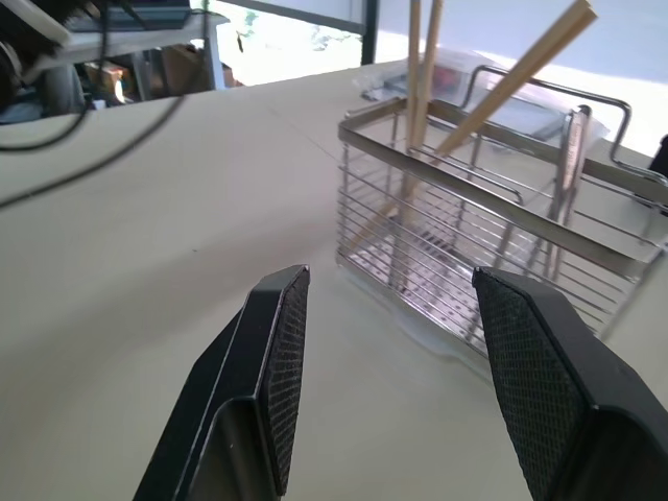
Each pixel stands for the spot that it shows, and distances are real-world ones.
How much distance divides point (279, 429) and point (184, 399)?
0.053 ft

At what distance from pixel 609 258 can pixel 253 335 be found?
0.187 metres

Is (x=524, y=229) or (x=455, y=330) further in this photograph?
(x=455, y=330)

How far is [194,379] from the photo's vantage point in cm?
6.4

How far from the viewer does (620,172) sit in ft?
0.757

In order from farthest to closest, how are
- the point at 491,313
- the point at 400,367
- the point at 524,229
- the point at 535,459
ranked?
the point at 400,367, the point at 524,229, the point at 491,313, the point at 535,459

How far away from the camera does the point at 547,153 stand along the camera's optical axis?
0.247 m

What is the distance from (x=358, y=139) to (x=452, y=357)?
16.8cm

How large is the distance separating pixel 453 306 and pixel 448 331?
34 millimetres

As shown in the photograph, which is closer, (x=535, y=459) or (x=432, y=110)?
(x=535, y=459)

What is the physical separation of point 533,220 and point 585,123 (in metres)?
0.081

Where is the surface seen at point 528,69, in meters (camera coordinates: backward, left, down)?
(-0.239, -0.118, -0.107)

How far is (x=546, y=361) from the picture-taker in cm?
6.6

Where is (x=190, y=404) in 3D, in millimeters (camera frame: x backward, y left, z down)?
(-60, 20, 23)

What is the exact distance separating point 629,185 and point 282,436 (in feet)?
0.824

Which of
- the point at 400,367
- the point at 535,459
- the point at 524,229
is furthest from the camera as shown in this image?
the point at 400,367

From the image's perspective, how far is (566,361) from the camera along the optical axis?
0.204 ft

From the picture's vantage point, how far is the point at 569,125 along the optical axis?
0.233 m

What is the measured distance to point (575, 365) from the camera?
0.061m

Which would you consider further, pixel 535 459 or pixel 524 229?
pixel 524 229

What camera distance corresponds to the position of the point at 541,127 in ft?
1.974

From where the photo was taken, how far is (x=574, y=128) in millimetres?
232

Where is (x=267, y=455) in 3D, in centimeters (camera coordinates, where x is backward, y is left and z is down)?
(-6.4, 1.0, 3.2)
